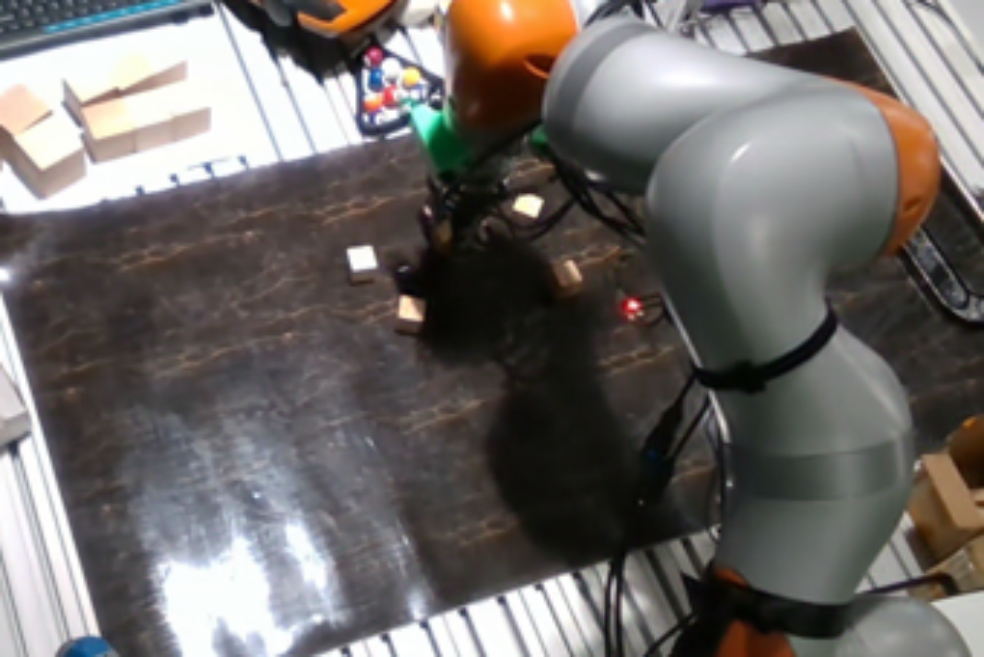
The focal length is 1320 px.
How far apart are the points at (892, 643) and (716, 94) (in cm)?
43.5
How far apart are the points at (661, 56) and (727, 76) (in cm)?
5.6
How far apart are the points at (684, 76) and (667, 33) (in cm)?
6.3
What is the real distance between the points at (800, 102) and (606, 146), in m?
0.168
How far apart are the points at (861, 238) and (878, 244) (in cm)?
2.3
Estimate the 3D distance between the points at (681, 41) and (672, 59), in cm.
2.6
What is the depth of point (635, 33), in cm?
105.8
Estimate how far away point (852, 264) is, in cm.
92.4
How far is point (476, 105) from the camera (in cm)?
126.3
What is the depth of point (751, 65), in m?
1.012
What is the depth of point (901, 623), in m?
0.997
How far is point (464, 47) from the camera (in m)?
1.210
